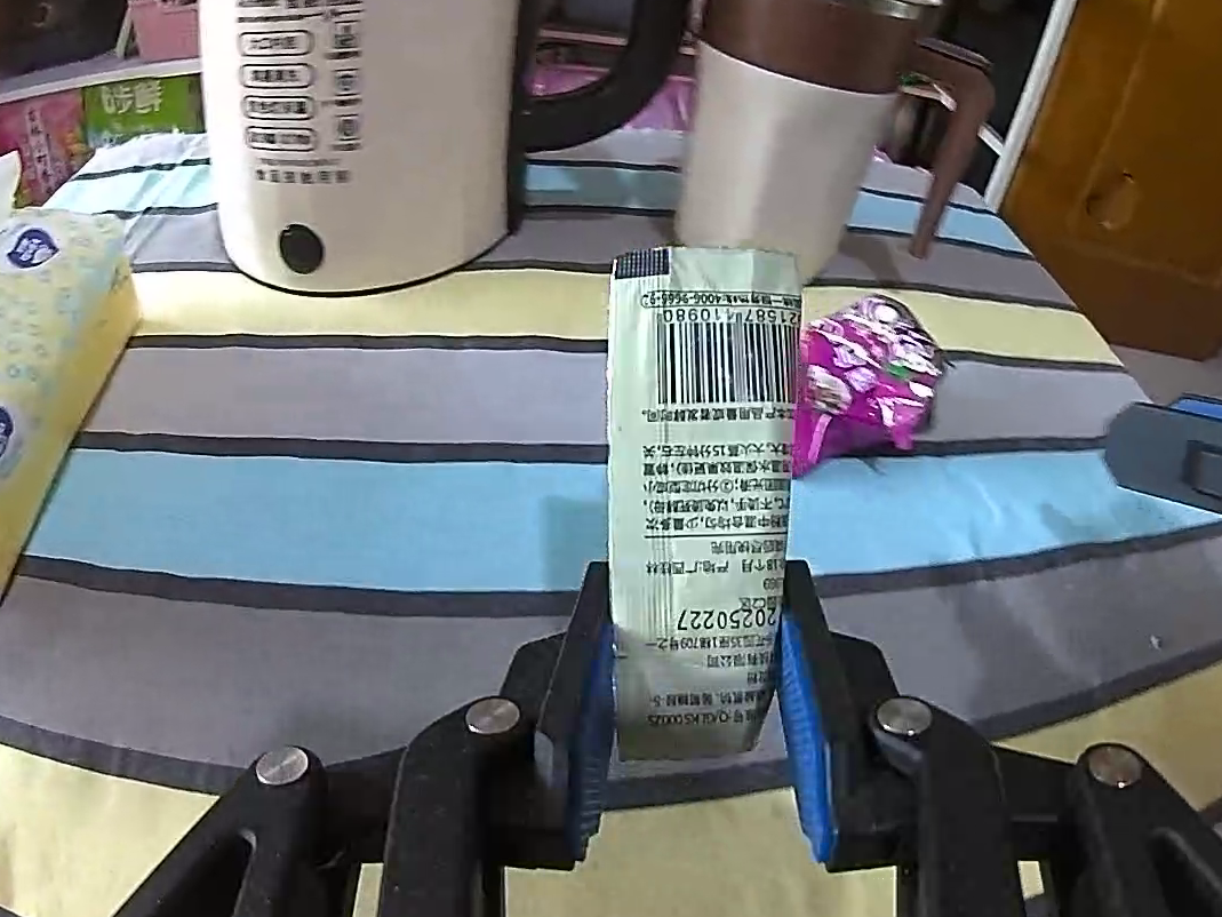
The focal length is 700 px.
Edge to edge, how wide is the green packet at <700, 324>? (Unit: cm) roughly 2.7 cm
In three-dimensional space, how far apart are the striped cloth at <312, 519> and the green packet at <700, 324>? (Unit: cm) roughly 13.5 cm
